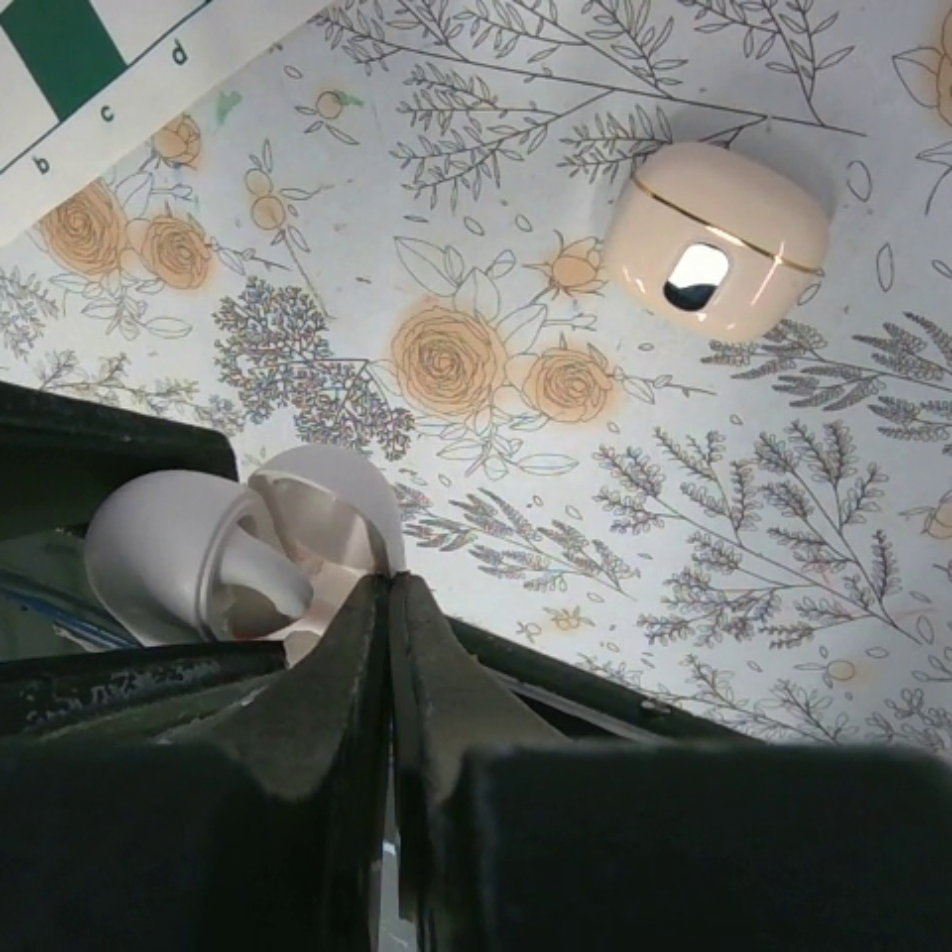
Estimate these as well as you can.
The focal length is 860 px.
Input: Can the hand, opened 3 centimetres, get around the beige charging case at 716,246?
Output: no
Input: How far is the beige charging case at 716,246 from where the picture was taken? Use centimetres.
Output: 21.9 centimetres
